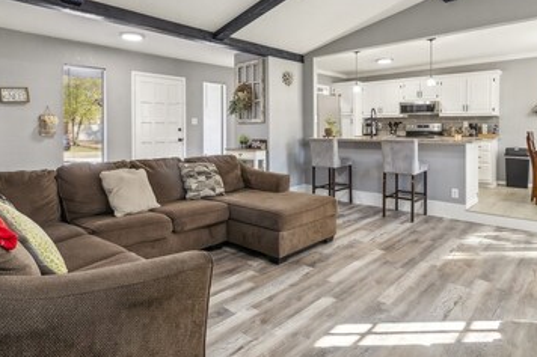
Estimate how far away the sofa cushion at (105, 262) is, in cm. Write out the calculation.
Edges: (75, 271), (142, 258)
Real size ≈ 38.9 cm
Size in pixels = √((142 - 75)² + (271 - 258)²) = 68 px
Focal length ≈ 350 px
Depth = focal length × real size / size in pixels = 350 × 38.9 / 68 = 200.2 cm
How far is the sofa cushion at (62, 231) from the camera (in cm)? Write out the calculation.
Edges: (42, 228), (87, 233)
Real size ≈ 32.0 cm
Size in pixels = √((87 - 42)² + (233 - 228)²) = 45 px
Depth = focal length × real size / size in pixels = 350 × 32.0 / 45 = 248.9 cm
